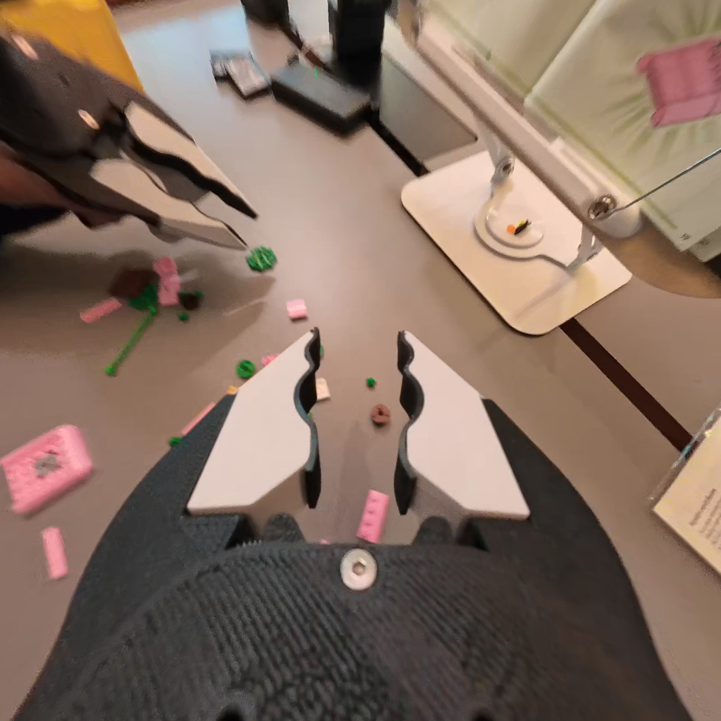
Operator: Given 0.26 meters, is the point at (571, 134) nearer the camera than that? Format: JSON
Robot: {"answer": true}
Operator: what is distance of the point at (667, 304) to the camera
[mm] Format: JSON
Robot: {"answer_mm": 306}
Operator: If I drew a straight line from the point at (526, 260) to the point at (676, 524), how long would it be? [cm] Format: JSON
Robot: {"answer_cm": 25.2}
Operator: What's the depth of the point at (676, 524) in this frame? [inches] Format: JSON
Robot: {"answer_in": 8.9}
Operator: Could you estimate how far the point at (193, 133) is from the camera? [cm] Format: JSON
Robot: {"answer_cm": 38.1}
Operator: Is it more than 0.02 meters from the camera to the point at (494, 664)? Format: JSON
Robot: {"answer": true}
